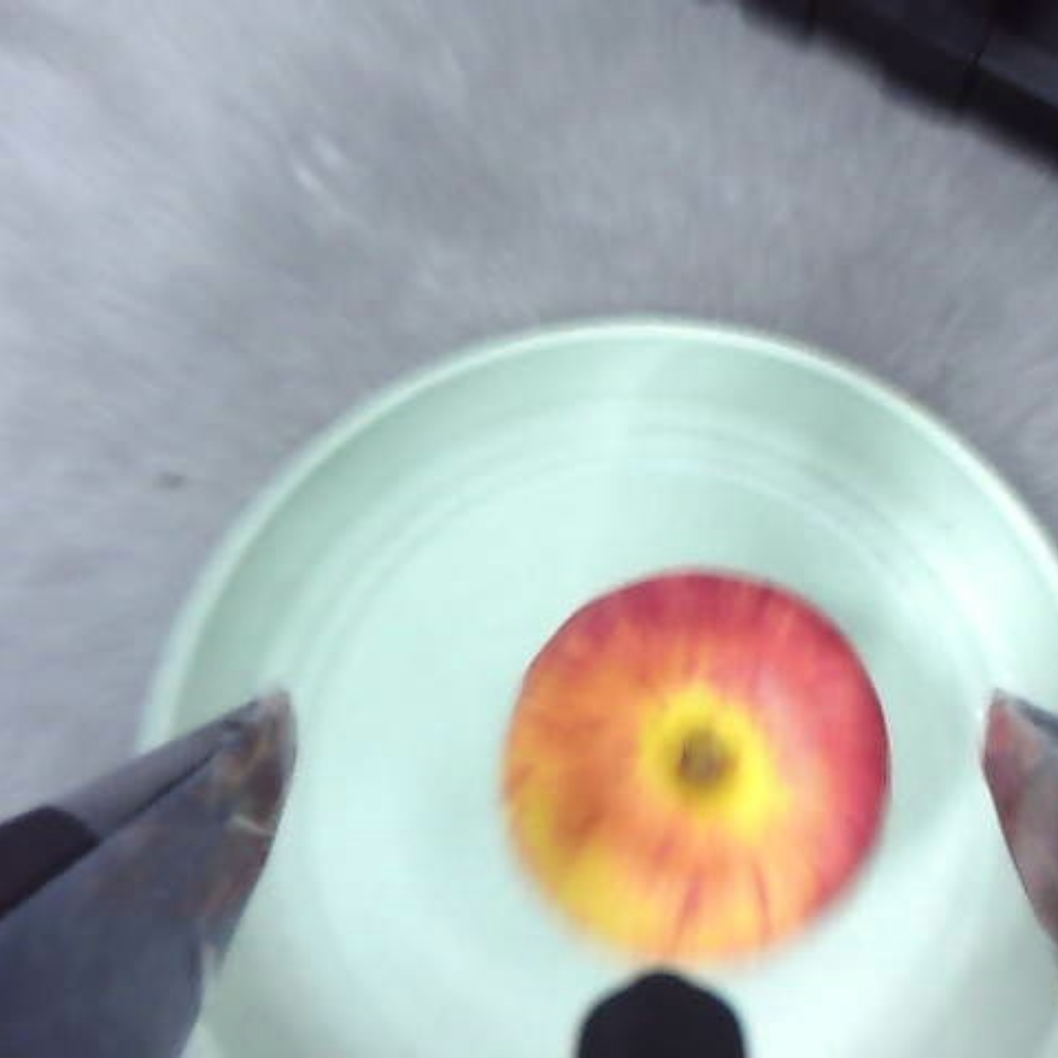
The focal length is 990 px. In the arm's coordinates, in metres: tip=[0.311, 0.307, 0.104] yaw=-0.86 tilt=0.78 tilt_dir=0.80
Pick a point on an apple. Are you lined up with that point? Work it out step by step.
Apple: pixel (695, 761)
Going straight down, the gripper lands at: (656, 751)
Gap right in the picture: about 0.006 m
Gap up in the picture: about -0.001 m
Picture right, in the arm's axes = (cos(yaw), sin(yaw)) = (cos(-0.86), sin(-0.86)) = (0.652, -0.758)
Picture up, in the arm's axes = (-sin(yaw), cos(yaw)) = (0.758, 0.652)
Move = gap right * picture right + gap up * picture up = 0.006 * (0.652, -0.758) + (-0.001) * (0.758, 0.652) = (0.003, -0.005) m
New position = tip + move = (0.311, 0.307) + (0.003, -0.005) = (0.314, 0.302) m
Length of the move = sqrt(0.003^2 + (-0.005)^2) = 0.006 m
Lined up (within 0.02 m)? 0.006 < 0.02, so yes
